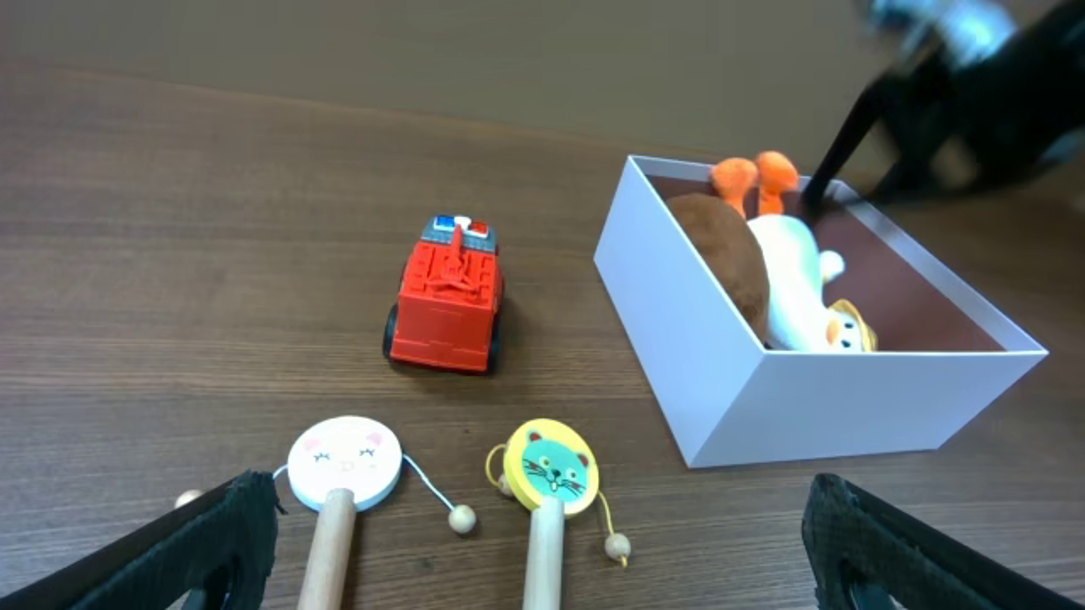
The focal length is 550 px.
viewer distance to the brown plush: 351mm
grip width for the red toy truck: 50mm
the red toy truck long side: 83mm
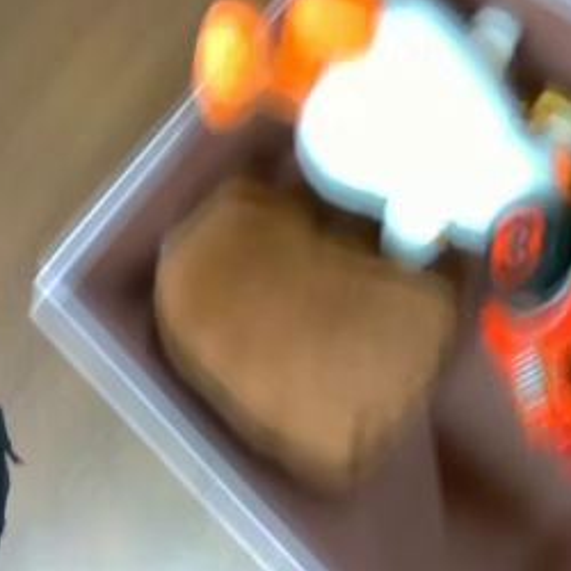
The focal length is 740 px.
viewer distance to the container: 289mm
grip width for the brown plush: 102mm
